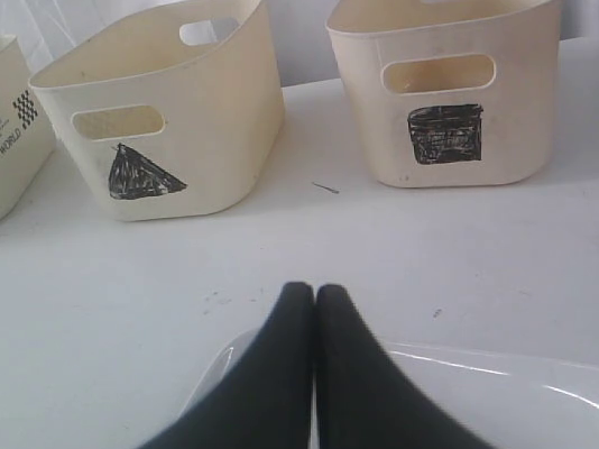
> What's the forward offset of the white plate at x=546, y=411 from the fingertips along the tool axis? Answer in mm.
140 mm in the pointing direction.
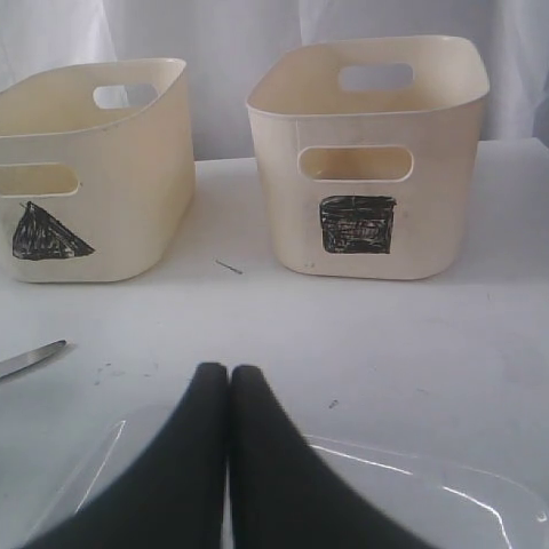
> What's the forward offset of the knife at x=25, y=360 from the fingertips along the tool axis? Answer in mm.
315 mm in the pointing direction.
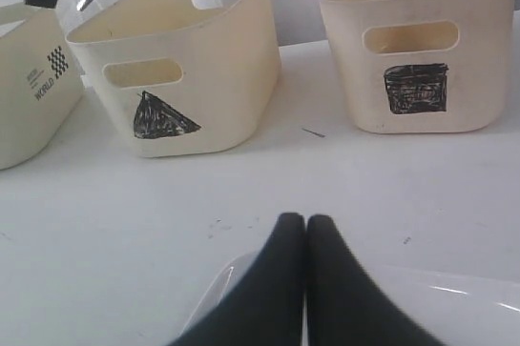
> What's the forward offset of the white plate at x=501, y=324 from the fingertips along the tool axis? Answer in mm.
140 mm in the pointing direction.
